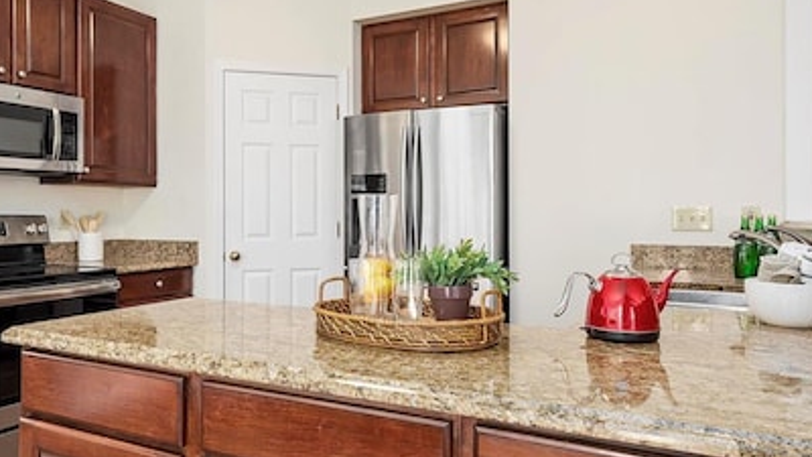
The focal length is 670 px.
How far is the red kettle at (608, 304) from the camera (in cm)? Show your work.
Opposite edges: (565, 282), (664, 309)
Physical size ≈ 20.8 cm
Apparent size = √((664 - 565)² + (309 - 282)²) = 103 px
Distance = focal length · physical size / apparent size = 670 · 20.8 / 103 = 135.3 cm
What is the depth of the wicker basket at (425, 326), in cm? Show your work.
Opposite edges: (313, 309), (505, 325)
Physical size ≈ 36.1 cm
Apparent size = √((505 - 313)² + (325 - 309)²) = 193 px
Distance = focal length · physical size / apparent size = 670 · 36.1 / 193 = 125.3 cm
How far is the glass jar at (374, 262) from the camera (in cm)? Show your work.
Opposite edges: (374, 195), (369, 315)
Physical size ≈ 25.0 cm
Apparent size = √((374 - 369)² + (315 - 195)²) = 120 px
Distance = focal length · physical size / apparent size = 670 · 25.0 / 120 = 139.6 cm
